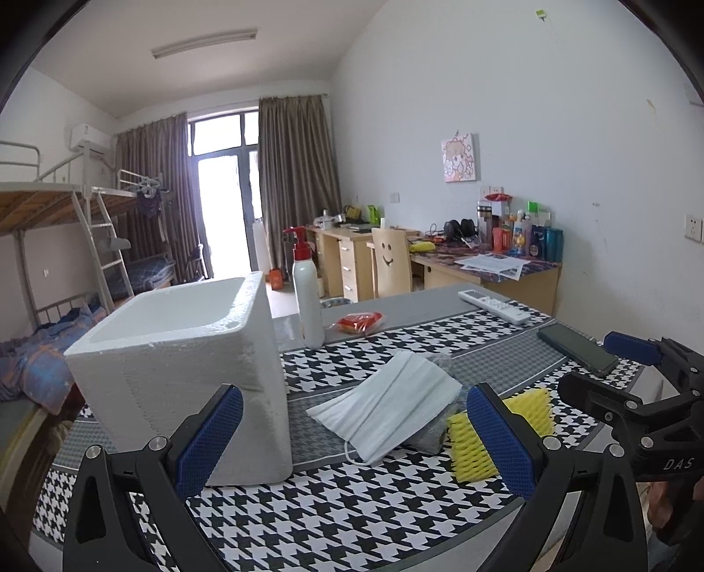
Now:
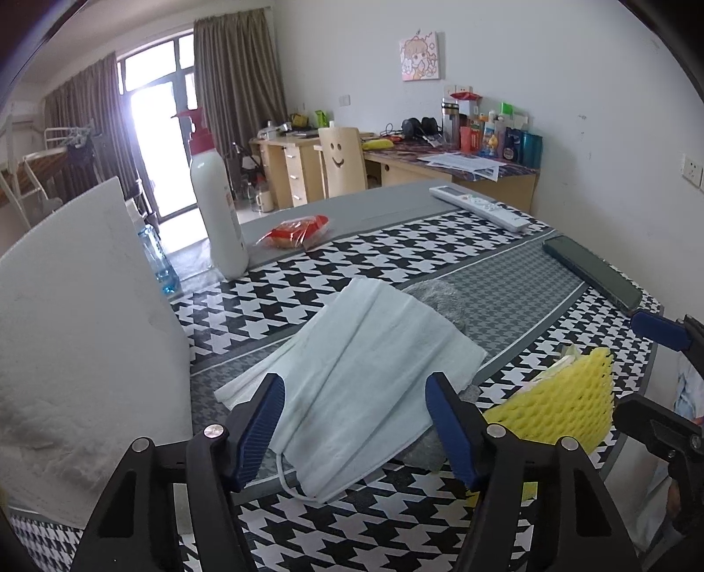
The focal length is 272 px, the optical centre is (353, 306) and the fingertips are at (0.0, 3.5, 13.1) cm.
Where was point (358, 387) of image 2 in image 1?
[397, 401]
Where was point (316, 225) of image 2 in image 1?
[373, 319]
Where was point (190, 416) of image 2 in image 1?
[288, 423]
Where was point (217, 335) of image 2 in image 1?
[304, 381]
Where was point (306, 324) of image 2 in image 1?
[365, 379]
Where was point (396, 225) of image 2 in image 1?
[430, 322]
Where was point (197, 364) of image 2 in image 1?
[291, 395]
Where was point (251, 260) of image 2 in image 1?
[327, 338]
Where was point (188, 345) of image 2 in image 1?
[284, 385]
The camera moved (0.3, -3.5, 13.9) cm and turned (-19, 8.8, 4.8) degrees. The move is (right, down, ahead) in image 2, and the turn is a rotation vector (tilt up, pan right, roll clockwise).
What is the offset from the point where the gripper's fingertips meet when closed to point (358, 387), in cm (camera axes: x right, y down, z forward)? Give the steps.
Same point in image 1: (397, 401)
Lens distortion: too large to triangulate
Depth by eye ~ 12.4 cm
Right of the camera = (x - centre x) * depth / focal length = (358 - 353) * 12.4 / 272 = 0.2 cm
Down from the camera = (y - centre y) * depth / focal length = (387 - 306) * 12.4 / 272 = 3.7 cm
From the fingertips = (right, down, depth) - fingertips = (0.2, 3.7, 12.4) - (0.0, 3.5, 13.1) = (0.2, 0.2, -0.7) cm
Between the fingers? yes
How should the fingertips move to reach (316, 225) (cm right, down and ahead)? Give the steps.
Same point in image 1: (373, 319)
Lens distortion: too large to triangulate
Depth by eye ~ 31.5 cm
Right of the camera ~ -4.6 cm
Down from the camera ~ -9.7 cm
From the fingertips = (right, down, depth) - fingertips = (-4.6, -9.7, 31.5) - (0.0, 3.5, 13.1) = (-4.6, -13.2, 18.4) cm
Between the fingers? no
